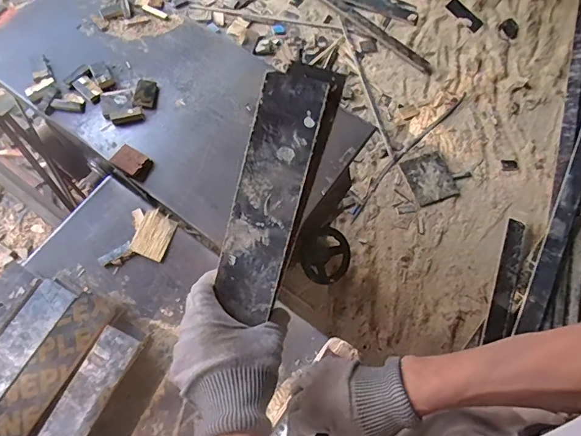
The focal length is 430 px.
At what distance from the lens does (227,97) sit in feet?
2.893

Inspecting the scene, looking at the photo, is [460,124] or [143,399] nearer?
[143,399]

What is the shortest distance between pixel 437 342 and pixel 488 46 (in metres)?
1.418

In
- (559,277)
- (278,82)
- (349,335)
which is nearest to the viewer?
(278,82)

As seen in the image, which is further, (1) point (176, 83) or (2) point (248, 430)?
(1) point (176, 83)

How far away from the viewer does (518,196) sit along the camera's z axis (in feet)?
5.729

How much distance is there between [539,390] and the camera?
39.4 centimetres

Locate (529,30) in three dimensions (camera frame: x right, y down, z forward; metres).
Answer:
(1.142, -0.898, 2.100)

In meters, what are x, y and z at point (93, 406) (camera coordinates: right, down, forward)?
(-0.294, 0.281, 0.620)

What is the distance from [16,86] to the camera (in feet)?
2.788

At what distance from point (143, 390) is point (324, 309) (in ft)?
2.605

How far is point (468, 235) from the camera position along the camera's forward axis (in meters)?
1.644

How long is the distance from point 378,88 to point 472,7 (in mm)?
685

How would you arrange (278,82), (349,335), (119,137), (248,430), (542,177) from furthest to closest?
(542,177) > (349,335) > (119,137) > (278,82) > (248,430)

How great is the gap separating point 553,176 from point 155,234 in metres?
1.657

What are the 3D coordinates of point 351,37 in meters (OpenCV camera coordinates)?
(0.270, -0.812, 1.928)

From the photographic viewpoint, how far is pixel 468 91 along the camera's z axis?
75.96 inches

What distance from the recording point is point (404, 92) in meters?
1.865

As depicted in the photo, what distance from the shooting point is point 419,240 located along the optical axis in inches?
63.99

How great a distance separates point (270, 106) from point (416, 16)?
190.6 centimetres

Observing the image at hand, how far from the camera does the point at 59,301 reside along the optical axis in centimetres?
66.6

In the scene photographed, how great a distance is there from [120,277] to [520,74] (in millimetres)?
1994

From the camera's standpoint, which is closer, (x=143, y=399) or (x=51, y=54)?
(x=143, y=399)
